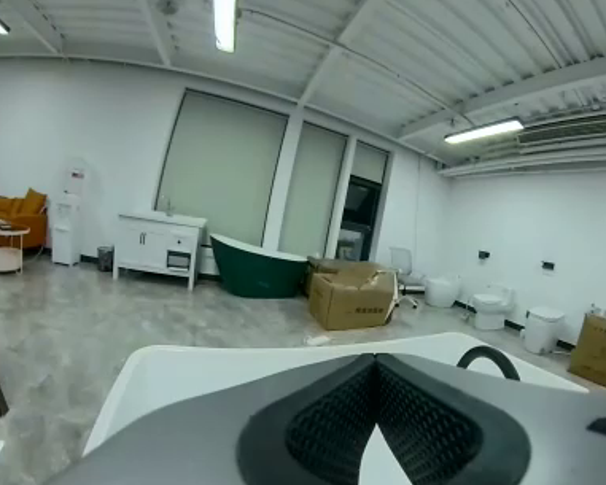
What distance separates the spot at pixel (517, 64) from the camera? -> 1.29 m
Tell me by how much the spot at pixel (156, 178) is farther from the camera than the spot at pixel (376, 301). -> 0.74 m
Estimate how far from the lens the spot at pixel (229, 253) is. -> 2.82 m
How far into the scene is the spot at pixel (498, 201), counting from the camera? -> 3.03 m
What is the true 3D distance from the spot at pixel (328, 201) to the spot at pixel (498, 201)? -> 2.86 m
